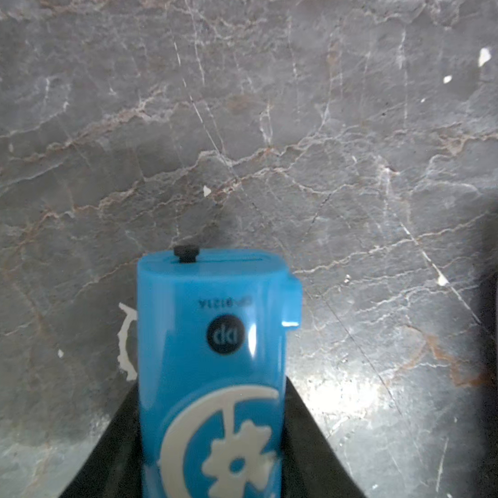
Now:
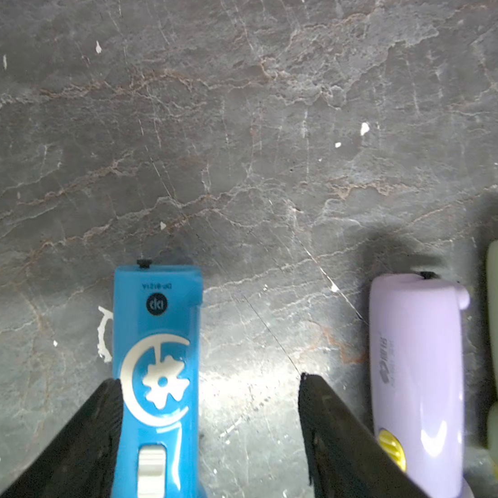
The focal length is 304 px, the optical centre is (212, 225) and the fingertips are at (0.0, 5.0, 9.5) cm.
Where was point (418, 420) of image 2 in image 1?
out of view
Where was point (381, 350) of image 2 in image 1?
out of view
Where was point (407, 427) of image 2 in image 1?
out of view
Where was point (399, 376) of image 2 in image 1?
out of view
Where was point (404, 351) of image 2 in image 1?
out of view
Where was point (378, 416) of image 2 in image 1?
out of view
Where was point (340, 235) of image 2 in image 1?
[450, 206]
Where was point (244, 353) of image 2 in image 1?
[318, 370]
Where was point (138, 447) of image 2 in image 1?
out of view
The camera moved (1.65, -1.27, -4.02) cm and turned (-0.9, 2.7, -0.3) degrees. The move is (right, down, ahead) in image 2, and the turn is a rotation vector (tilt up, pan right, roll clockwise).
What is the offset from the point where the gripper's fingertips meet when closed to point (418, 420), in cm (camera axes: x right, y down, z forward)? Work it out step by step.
Same point in image 1: out of view, so can't triangulate
Depth by eye ≈ 13.1 cm
Right of the camera ≈ 8.9 cm
Down from the camera ≈ 7.9 cm
From the fingertips = (right, down, depth) − fingertips = (8.9, 7.9, 13.1) − (0.0, 5.0, 9.5) = (8.9, 2.9, 3.6) cm
If I closed now, would that point be between the fingertips? no
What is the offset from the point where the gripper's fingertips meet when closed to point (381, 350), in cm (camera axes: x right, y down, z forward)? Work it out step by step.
Same point in image 1: out of view, so can't triangulate
Depth by eye ≈ 14.1 cm
Right of the camera ≈ 7.8 cm
Down from the camera ≈ 5.4 cm
From the fingertips = (right, down, depth) − fingertips = (7.8, 5.4, 14.1) − (0.0, 5.0, 9.5) = (7.8, 0.4, 4.6) cm
If I closed now, would that point be between the fingertips? no
